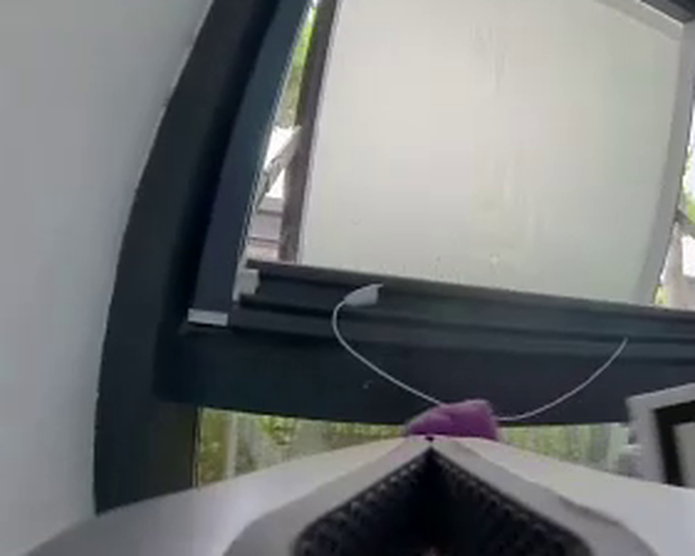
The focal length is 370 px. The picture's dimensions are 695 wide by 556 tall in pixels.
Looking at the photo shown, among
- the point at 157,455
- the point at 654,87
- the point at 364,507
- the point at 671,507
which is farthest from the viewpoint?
the point at 654,87

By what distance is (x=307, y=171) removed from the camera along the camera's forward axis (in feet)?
2.05

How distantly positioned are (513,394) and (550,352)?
0.05 metres

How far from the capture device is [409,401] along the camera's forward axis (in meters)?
0.31

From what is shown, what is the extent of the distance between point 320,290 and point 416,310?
79 millimetres

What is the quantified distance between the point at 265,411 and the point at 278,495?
241 mm

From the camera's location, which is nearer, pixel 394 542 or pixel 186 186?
pixel 394 542

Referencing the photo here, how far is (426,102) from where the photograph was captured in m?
0.60

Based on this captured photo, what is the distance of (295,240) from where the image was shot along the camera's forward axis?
64.0cm

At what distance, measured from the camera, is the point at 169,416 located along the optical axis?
0.957 ft

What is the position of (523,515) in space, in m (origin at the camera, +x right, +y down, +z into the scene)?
(0.034, 0.050, 0.065)

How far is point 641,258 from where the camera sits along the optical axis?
0.64m

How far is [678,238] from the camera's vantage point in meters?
0.60

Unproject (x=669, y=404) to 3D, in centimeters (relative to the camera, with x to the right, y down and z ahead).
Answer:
(12.1, 5.2, 10.7)

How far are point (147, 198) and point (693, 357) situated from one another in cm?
55.2

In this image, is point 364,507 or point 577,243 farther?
point 577,243

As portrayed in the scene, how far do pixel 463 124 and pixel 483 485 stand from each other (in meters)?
0.64

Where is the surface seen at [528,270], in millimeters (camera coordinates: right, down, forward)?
(340, -12, 651)

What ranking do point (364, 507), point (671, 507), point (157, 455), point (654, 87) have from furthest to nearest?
1. point (654, 87)
2. point (157, 455)
3. point (364, 507)
4. point (671, 507)

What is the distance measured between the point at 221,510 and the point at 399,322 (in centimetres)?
23.5

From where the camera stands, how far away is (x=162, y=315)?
0.895 feet

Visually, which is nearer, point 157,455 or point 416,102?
point 157,455

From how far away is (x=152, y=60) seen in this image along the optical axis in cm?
26.0
